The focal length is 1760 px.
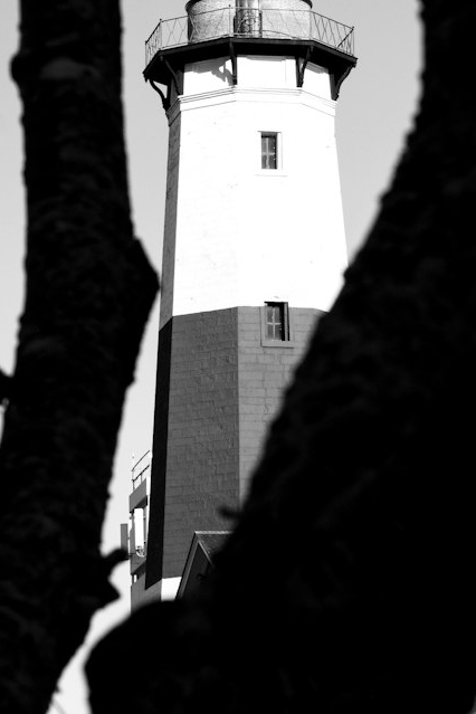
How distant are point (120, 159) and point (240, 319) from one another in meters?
33.4

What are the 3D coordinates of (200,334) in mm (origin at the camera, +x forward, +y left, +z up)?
(36110, 769, 463)

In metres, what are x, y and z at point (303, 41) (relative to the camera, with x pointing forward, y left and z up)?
(38.40, -1.44, 6.93)

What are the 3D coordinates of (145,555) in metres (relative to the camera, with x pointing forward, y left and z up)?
(38.06, 1.98, -4.28)

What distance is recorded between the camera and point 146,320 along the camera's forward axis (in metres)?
2.37

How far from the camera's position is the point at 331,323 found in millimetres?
1736

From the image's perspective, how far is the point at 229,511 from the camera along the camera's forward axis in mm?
1645

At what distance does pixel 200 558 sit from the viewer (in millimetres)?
33342

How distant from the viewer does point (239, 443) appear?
34879mm

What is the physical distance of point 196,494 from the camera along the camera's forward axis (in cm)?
3568

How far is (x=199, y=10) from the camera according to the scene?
39254 millimetres

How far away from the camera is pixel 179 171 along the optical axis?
37940 millimetres

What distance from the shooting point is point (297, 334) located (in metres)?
35.9
